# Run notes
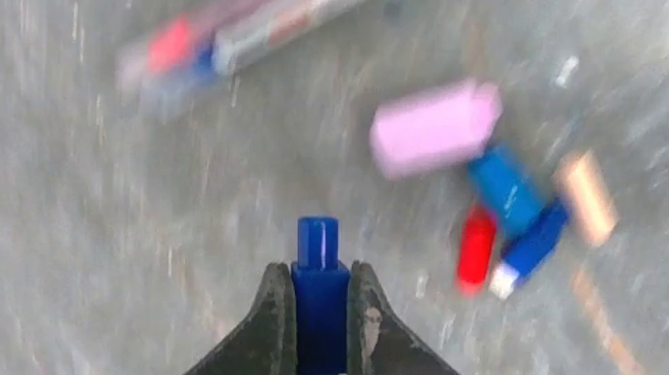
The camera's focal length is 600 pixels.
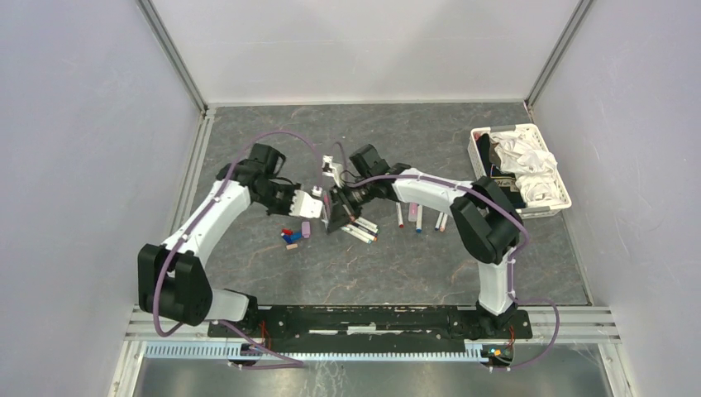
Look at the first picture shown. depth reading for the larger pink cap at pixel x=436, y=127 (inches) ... 9
